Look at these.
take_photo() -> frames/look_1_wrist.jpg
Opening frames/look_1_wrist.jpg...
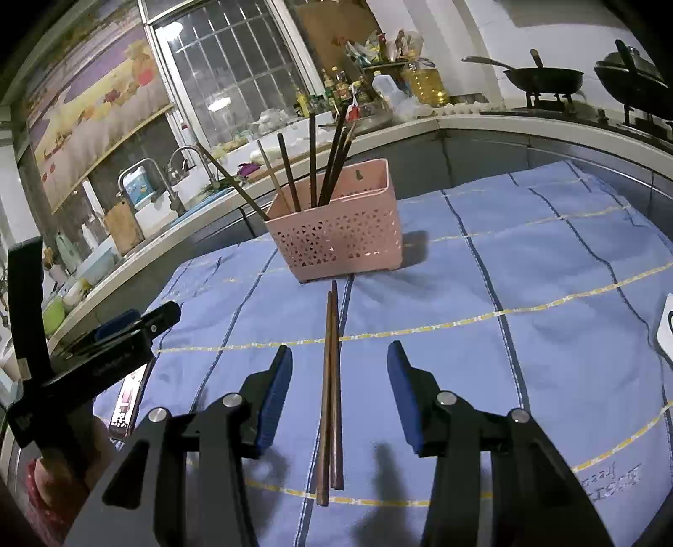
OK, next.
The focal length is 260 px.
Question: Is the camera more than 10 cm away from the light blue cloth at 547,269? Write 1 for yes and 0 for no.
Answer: 1

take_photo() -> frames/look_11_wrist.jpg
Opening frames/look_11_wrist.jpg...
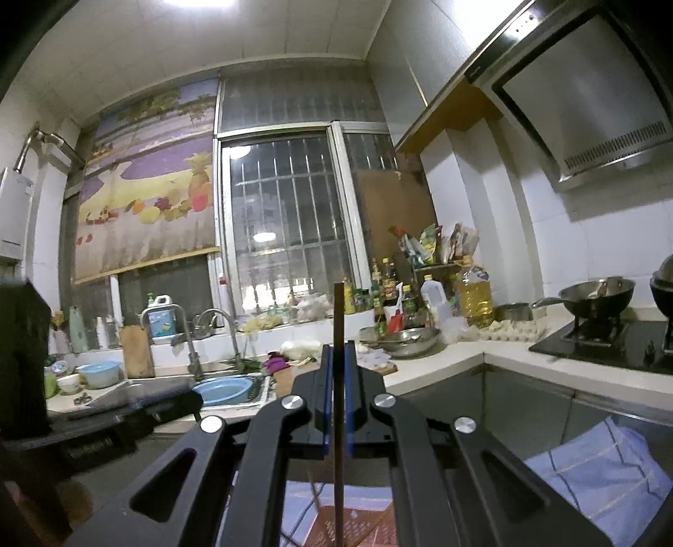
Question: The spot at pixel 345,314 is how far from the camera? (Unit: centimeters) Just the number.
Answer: 124.0

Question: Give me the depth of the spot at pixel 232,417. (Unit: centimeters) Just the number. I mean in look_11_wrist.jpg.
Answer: 59.9

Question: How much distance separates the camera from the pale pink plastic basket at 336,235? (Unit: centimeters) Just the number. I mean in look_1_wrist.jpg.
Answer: 30.2

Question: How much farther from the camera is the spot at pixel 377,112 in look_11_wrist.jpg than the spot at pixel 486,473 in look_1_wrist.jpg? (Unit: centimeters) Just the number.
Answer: 134.9

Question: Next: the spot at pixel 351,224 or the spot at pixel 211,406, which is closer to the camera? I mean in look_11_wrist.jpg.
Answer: spot at pixel 211,406

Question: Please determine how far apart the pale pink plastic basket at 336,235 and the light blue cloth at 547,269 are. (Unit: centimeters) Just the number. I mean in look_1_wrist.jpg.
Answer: 25.2

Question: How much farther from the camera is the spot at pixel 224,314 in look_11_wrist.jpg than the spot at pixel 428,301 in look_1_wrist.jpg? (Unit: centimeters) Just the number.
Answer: 74.8

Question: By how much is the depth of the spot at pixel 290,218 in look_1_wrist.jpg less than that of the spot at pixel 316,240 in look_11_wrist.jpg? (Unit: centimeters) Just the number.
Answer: 117.9

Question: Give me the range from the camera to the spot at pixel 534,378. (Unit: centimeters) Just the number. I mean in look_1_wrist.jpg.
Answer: 15.2

